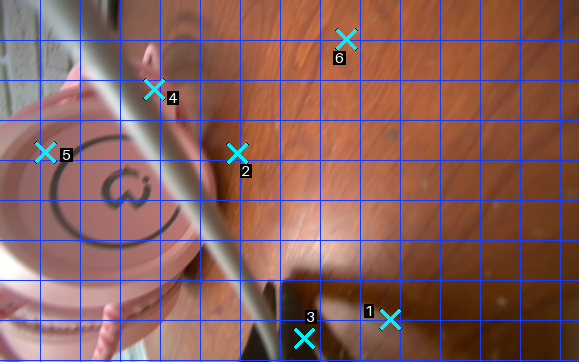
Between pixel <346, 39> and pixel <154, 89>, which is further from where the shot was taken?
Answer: pixel <154, 89>
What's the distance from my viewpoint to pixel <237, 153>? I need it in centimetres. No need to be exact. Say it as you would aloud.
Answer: thirteen centimetres
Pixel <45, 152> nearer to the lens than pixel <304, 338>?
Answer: no
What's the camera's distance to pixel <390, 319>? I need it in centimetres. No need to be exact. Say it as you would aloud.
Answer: seven centimetres
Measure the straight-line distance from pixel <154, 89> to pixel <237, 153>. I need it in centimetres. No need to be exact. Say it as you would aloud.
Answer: six centimetres
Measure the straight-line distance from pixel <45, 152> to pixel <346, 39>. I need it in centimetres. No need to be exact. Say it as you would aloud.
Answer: thirteen centimetres
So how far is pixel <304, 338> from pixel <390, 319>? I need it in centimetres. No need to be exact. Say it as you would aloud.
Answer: three centimetres
